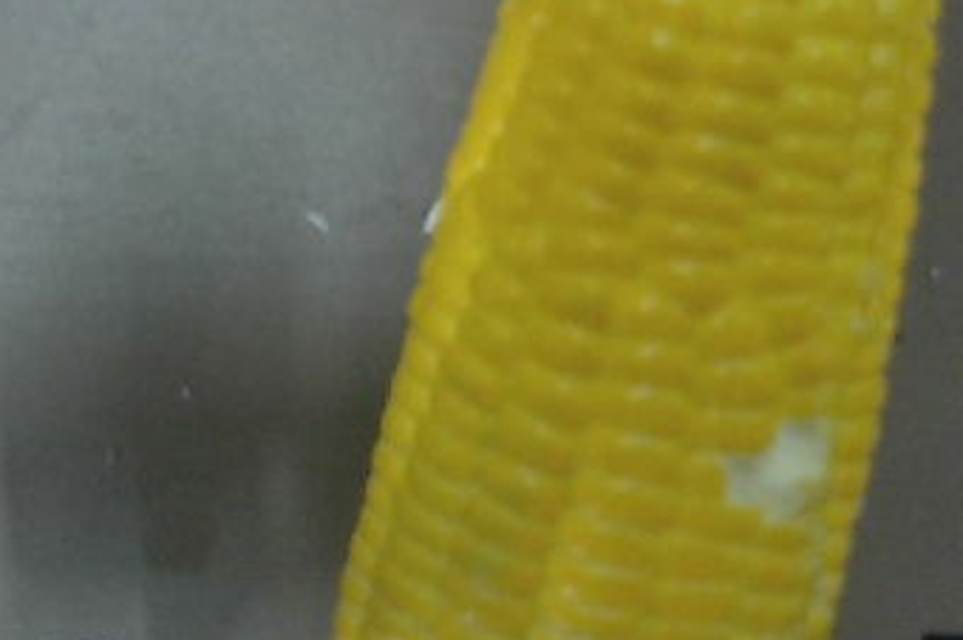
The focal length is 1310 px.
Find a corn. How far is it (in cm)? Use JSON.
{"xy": [618, 468], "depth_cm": 12.2}
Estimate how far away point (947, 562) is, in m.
0.166
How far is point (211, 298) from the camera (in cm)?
15.6
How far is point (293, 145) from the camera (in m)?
0.151
